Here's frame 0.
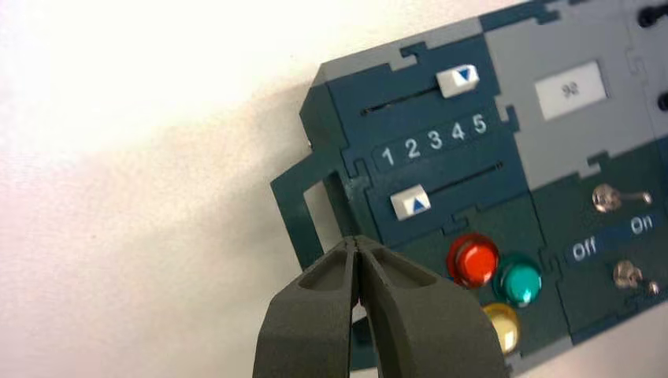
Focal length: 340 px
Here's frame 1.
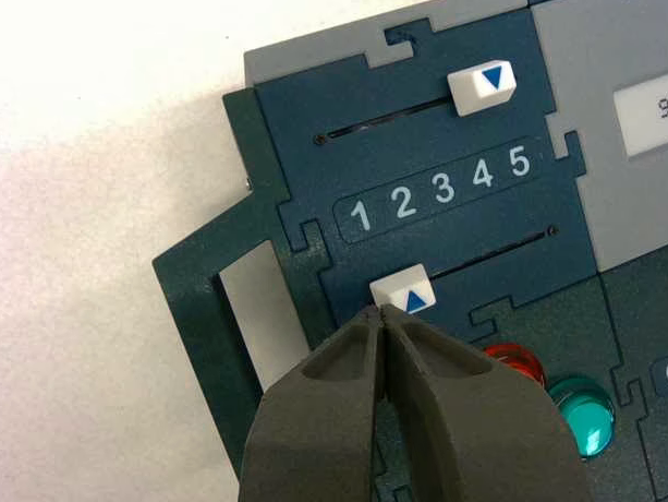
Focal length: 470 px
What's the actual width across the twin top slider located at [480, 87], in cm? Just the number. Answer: 1.4
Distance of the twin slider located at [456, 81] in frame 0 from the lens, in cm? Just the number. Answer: 18.4
